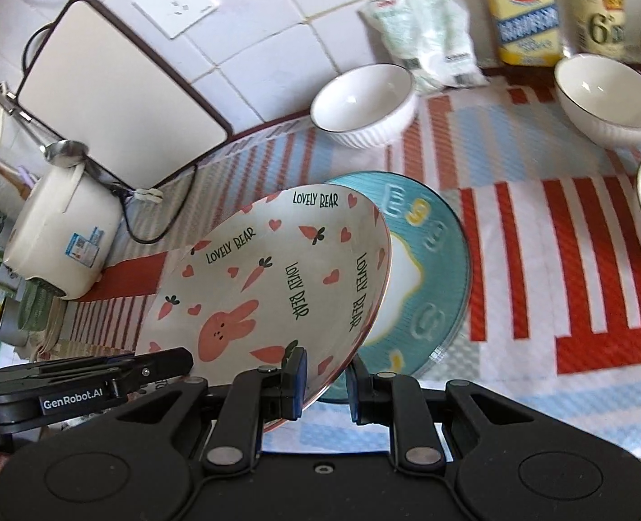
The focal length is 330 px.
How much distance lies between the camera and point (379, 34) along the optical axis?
1.118 ft

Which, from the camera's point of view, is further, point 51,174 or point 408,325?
point 51,174

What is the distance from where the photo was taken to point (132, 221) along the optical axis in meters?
0.59

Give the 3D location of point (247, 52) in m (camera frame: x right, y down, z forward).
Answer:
(-0.098, -0.282, 0.382)

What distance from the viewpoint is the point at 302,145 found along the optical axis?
0.42m

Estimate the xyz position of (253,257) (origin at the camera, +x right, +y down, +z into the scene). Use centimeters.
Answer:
(-4.7, -0.2, 23.3)

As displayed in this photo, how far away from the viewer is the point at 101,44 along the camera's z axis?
0.32 meters

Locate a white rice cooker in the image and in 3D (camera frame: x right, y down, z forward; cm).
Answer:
(65, 237), at (-47.4, -5.2, 49.0)

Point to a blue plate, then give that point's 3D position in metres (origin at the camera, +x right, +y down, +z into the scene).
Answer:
(424, 282), at (0.078, 0.016, 0.245)

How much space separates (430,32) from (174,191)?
0.47 m

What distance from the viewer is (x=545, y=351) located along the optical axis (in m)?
0.20

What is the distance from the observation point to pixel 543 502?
0.03 m

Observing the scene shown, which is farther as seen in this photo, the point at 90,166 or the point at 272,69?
the point at 90,166

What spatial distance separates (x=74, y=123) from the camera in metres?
0.44

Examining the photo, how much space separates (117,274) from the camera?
542 millimetres

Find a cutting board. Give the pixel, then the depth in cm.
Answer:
(117, 92), 40.2 cm

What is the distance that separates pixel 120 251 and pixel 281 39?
0.48 metres

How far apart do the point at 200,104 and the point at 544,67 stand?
1.522 feet

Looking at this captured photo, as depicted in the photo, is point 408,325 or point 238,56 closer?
point 408,325

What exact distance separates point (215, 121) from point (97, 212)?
317 mm
